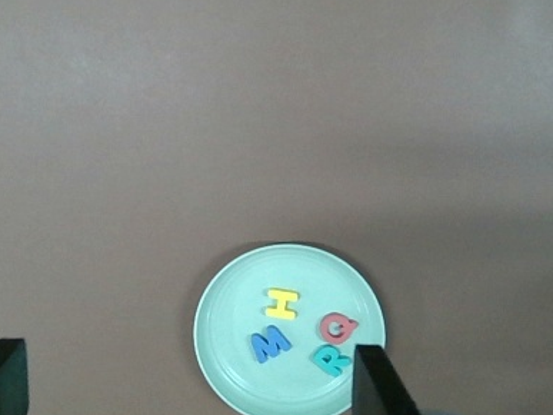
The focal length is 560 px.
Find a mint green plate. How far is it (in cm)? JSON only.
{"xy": [283, 391], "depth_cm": 60.4}
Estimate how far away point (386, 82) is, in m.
0.570
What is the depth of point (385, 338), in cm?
59.7
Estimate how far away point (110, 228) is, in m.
0.602
